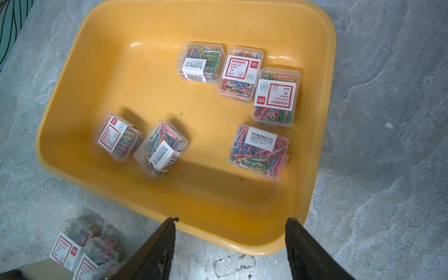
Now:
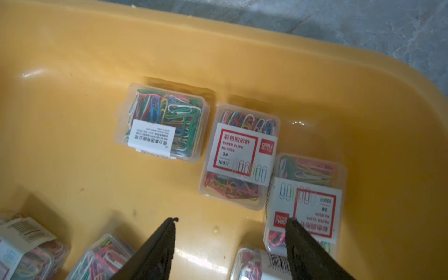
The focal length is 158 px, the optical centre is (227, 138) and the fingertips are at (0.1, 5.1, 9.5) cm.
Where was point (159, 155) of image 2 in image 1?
[197, 75]
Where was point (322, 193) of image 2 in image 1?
[284, 85]
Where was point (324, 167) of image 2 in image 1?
[288, 76]
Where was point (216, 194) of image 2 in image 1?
[227, 92]
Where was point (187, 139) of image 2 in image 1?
[212, 68]
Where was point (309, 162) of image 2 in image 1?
[280, 75]
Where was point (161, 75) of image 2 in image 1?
[199, 38]
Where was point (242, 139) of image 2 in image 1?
[241, 62]
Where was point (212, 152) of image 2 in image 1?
[225, 69]
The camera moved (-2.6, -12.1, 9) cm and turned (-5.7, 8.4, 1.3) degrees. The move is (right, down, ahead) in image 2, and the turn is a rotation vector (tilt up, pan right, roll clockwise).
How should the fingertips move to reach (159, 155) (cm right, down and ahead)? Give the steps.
Same point in image 1: (197, 75)
Lens distortion: small, but non-square pixels can throw off triangulation
Estimated depth: about 12.5 cm
Right of the camera = (x - centre x) * depth / focal length = (159 - 227) * 12.5 / 158 = -5.4 cm
Down from the camera = (y - centre y) * depth / focal length = (155 - 138) * 12.5 / 158 = 1.3 cm
From the fingertips = (right, down, depth) - fingertips = (-5.4, 1.3, 12.5) - (0.1, 5.1, 9.5) = (-5.5, -3.8, 3.0) cm
Would closing now pinch that exact spot? no
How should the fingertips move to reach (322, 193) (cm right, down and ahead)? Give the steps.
Same point in image 1: (284, 85)
Lens distortion: small, but non-square pixels can throw off triangulation
Estimated depth: about 11.2 cm
Right of the camera: about 6.7 cm
Down from the camera: about 3.6 cm
From the fingertips = (right, down, depth) - fingertips = (6.7, 3.6, 11.2) - (0.1, 5.1, 9.5) = (6.6, -1.5, 1.7) cm
Would closing now pinch that exact spot? no
